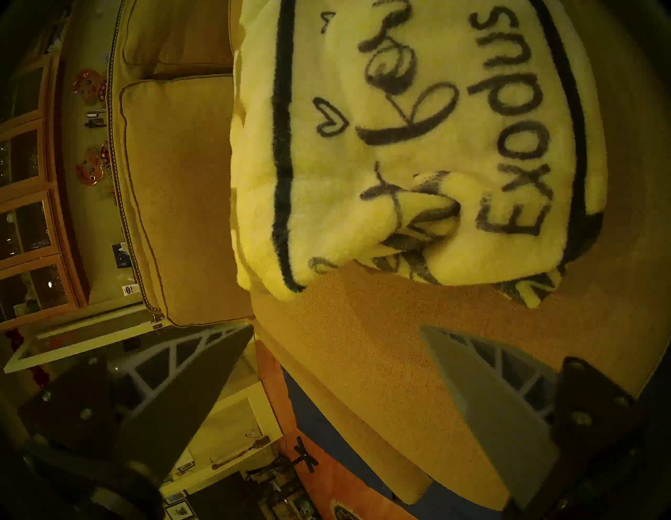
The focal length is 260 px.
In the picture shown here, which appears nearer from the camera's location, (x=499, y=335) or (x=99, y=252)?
(x=499, y=335)

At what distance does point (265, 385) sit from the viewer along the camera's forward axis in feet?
10.199

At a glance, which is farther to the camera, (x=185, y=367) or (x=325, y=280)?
(x=325, y=280)

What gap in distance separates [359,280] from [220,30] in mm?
612

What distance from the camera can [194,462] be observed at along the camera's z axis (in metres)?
2.543

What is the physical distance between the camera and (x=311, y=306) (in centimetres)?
39.5

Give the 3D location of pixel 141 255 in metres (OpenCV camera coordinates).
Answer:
(-0.593, -0.016, 0.716)

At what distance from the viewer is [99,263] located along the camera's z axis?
1671 mm

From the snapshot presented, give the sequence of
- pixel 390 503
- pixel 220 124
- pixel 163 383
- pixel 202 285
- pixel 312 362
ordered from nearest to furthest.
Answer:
pixel 163 383
pixel 312 362
pixel 220 124
pixel 202 285
pixel 390 503

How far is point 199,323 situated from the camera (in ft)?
2.313

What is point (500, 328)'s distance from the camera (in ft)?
0.628

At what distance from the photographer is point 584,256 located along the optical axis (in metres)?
0.138

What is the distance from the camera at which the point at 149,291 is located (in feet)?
2.547

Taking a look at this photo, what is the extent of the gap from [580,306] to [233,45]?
25.67 inches

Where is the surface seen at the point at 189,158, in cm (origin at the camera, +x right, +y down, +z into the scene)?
(-31.5, -22.1, 51.4)

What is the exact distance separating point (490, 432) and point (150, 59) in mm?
776

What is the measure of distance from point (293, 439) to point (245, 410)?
724mm

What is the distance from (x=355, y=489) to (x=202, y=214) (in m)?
2.660

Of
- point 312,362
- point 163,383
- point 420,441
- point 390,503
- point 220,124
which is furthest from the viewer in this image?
point 390,503

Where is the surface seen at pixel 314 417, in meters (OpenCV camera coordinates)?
(-0.175, 1.361, 2.106)

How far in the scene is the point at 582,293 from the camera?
0.143m

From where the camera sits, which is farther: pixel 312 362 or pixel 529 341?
pixel 312 362

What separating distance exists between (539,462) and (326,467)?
309.2 centimetres
